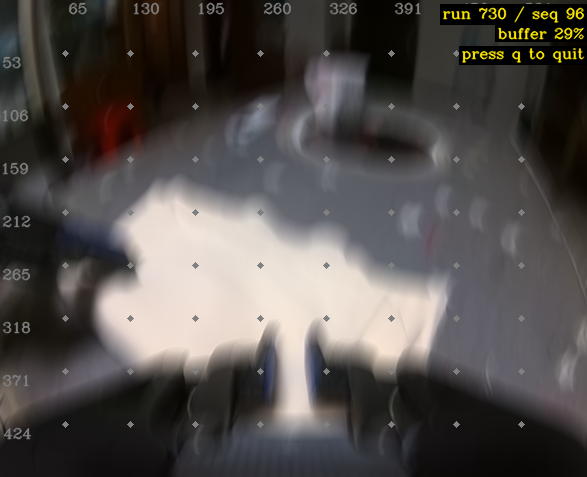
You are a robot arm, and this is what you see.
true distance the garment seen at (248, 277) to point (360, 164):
10.7 inches
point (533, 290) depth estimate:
8.8 inches
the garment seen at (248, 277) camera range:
8.1 inches
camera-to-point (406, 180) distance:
15.0 inches
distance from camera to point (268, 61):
143.5 inches
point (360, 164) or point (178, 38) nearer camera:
point (360, 164)
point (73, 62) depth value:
60.1 inches
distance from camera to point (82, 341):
7.1 inches
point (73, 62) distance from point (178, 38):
116.9 inches
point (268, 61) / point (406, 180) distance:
157.8 inches
